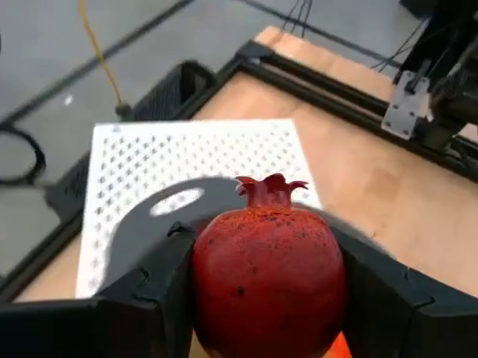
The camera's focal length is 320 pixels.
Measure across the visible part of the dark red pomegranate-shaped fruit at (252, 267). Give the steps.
Physical size ~ 4.0 cm
Endpoints: (192, 271), (342, 263)
Size in pixels = sqrt((342 - 192)**2 + (271 - 263)**2) = 150 px
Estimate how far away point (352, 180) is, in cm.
50.2
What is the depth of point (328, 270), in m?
0.08
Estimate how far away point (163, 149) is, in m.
0.32
